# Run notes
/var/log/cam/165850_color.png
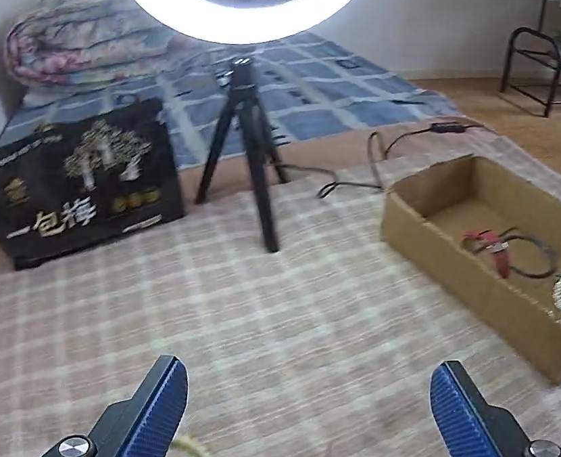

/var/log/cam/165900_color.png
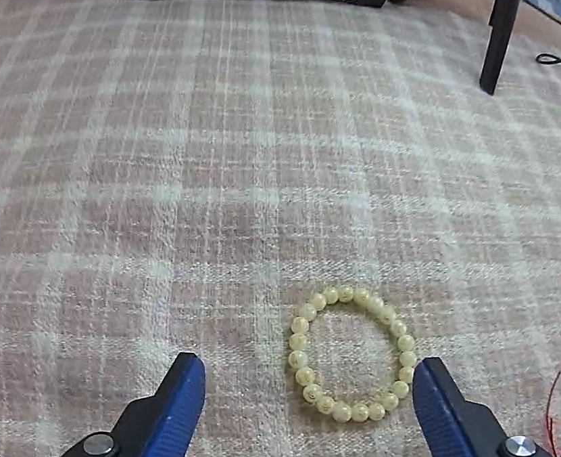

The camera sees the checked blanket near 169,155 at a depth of 213 mm.
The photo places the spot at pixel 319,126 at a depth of 238 mm.
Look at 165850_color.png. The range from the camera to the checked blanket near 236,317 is 372 mm.
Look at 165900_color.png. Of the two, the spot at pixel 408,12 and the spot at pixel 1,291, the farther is the spot at pixel 408,12.
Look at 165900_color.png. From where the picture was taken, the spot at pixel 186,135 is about 222 mm away.
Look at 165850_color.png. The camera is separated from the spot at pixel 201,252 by 445 mm.
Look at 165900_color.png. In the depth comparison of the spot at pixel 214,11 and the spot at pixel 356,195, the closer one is the spot at pixel 356,195.
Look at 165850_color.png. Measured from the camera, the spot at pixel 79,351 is 340 mm away.
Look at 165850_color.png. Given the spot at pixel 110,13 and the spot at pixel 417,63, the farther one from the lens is the spot at pixel 417,63.
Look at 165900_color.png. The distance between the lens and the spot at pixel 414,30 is 320 mm.
